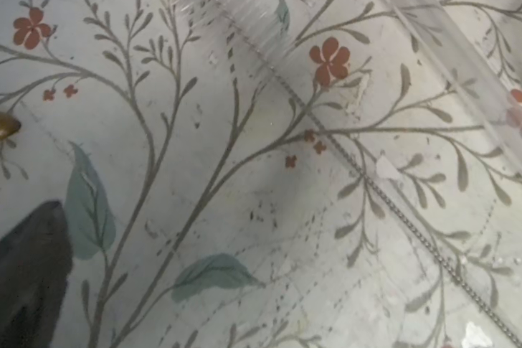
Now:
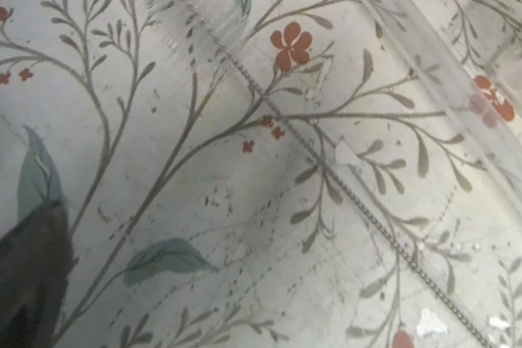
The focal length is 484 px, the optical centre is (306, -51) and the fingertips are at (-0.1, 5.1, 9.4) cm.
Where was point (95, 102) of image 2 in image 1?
[139, 118]
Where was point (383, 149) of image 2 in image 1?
[423, 163]
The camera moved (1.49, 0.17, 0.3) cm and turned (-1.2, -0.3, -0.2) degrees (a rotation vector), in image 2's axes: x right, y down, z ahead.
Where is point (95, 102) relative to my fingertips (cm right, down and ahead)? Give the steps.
Match in image 1: (139, 118)
Lens distortion: small
Without the rotation = (139, 118) rotated by (1.2, 0.3, 0.2) degrees = (142, 106)
Shift in x = 142 - 95 = 47 px
Pixels from centre = 142 - 306 = -164 px
Depth = (focal length * move right - pixels from centre * move ahead) / shift = (484 * 1.49 - (-164) * 0.3) / 47 = (721.16 - (-49.2)) / 47 = 770.36 / 47 = 16.4 cm
Right of the camera ≈ -7.2 cm
Down from the camera ≈ 4.9 cm
From the fingertips = (right, down, depth) - fingertips = (-7.2, 4.9, 16.4) - (-0.1, 5.1, 9.4) = (-7.1, -0.2, 7.0) cm
Between the fingers? no
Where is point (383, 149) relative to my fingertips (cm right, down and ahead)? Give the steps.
Match in image 1: (423, 163)
Lens distortion: small
Without the rotation = (423, 163) rotated by (1.2, 0.3, 0.2) degrees = (424, 152)
Shift in x = 424 - 383 = 41 px
Pixels from centre = 424 - 306 = 118 px
Depth = (focal length * move right - pixels from centre * move ahead) / shift = (484 * 1.49 - 118 * 0.3) / 41 = (721.16 - 35.4) / 41 = 685.76 / 41 = 16.7 cm
Right of the camera ≈ 2.6 cm
Down from the camera ≈ 6.4 cm
From the fingertips = (right, down, depth) - fingertips = (2.6, 6.4, 16.7) - (-0.1, 5.1, 9.4) = (2.7, 1.3, 7.3) cm
Between the fingers? no
